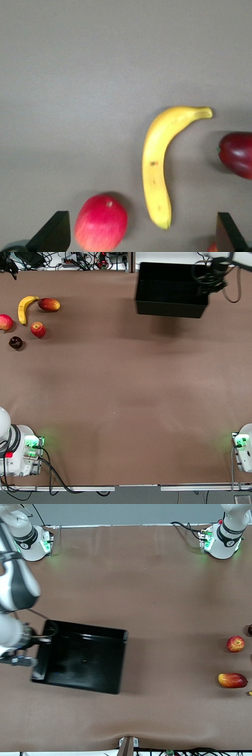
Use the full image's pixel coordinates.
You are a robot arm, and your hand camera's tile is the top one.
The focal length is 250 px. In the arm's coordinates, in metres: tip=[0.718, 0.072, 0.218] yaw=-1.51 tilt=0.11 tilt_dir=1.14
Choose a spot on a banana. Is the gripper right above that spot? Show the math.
Banana: pixel (160, 166)
Going straight down, the gripper lands at: (164, 169)
Error right in the image ≈ -0.005 m
Error up in the image ≈ 0.004 m
Image right, in the arm's axes = (cos(yaw), sin(yaw)) = (cos(-1.51), sin(-1.51)) = (0.061, -0.998)
Image up, in the arm's axes = (-sin(yaw), cos(yaw)) = (0.998, 0.061)
Move = error right × image right + error up × image up = -0.005 × (0.061, -0.998) + 0.004 × (0.998, 0.061) = (0.004, 0.005) m
New position = tip + move = (0.718, 0.072) + (0.004, 0.005) = (0.722, 0.077) m
Distance to move = √(0.004² + 0.005²) = 0.006 m
Lined up (within 0.02 m)? 0.006 < 0.02, so yes
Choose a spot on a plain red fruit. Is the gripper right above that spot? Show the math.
Plain red fruit: pixel (100, 224)
Going straight down, the gripper lands at: (164, 169)
Error right in the image ≈ -0.086 m
Error up in the image ≈ -0.071 m
Image right, in the arm's axes = (cos(yaw), sin(yaw)) = (cos(-1.51), sin(-1.51)) = (0.061, -0.998)
Image up, in the arm's axes = (-sin(yaw), cos(yaw)) = (0.998, 0.061)
Move = error right × image right + error up × image up = -0.086 × (0.061, -0.998) + (-0.071) × (0.998, 0.061) = (-0.076, 0.081) m
New position = tip + move = (0.718, 0.072) + (-0.076, 0.081) = (0.642, 0.153) m
Distance to move = √((-0.076)² + 0.081²) = 0.111 m
Lined up (within 0.02 m)? 0.111 ≥ 0.02, so no
